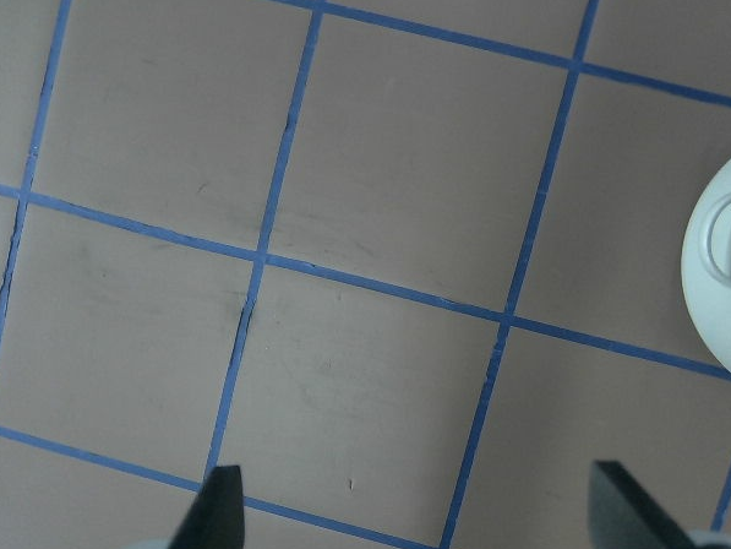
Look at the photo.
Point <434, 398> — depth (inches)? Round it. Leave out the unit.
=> 21
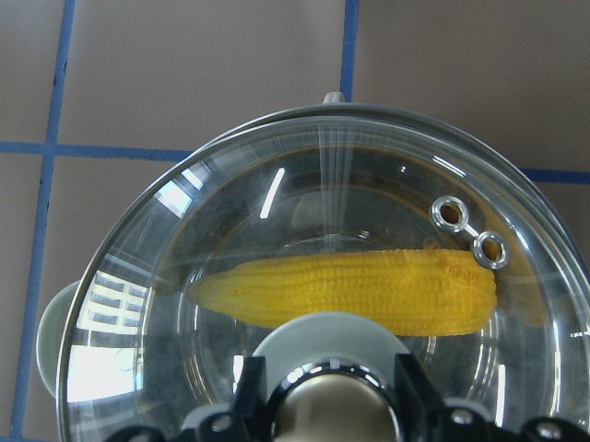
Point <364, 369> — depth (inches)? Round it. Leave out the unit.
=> 5
